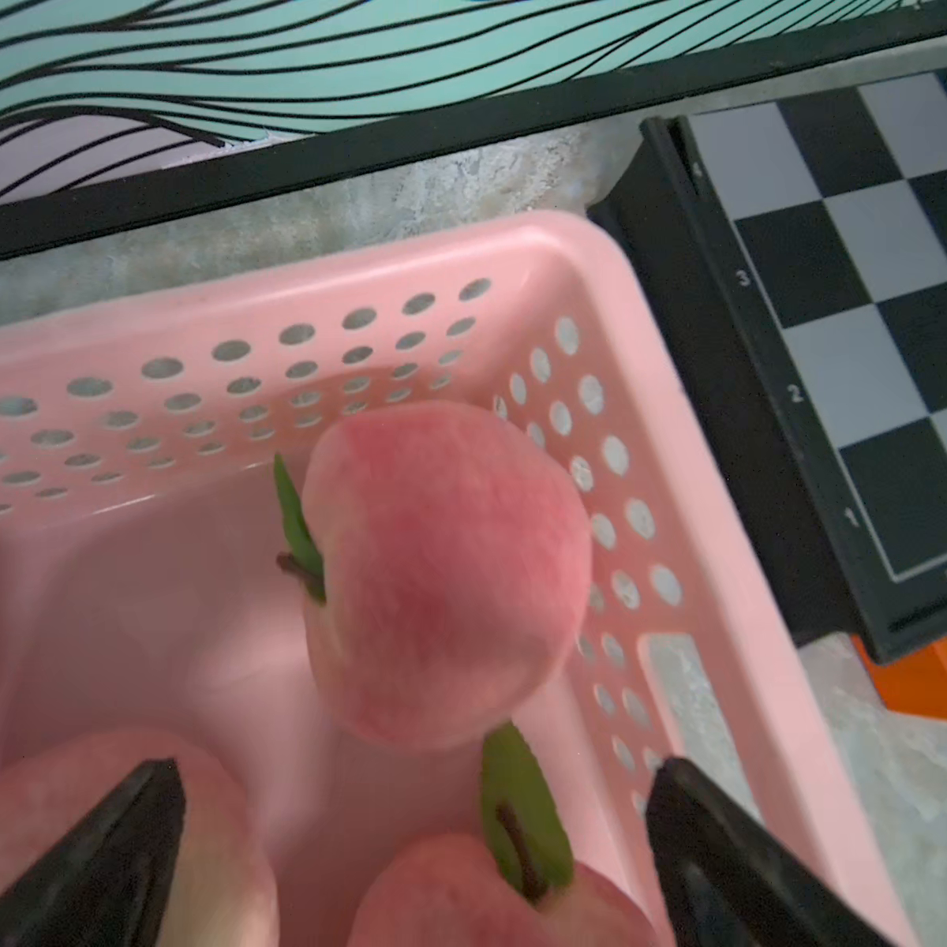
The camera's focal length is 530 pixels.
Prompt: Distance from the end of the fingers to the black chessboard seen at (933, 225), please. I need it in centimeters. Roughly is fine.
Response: 25

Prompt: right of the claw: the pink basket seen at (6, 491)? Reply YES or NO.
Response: NO.

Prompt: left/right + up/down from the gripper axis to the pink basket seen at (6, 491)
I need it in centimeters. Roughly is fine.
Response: 11 to the left, 2 up

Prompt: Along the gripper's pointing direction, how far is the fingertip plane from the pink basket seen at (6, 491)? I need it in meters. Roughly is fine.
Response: 0.06

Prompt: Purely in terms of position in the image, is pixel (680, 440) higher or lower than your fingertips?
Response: Higher.

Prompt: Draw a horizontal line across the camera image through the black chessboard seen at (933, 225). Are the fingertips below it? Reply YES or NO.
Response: YES.

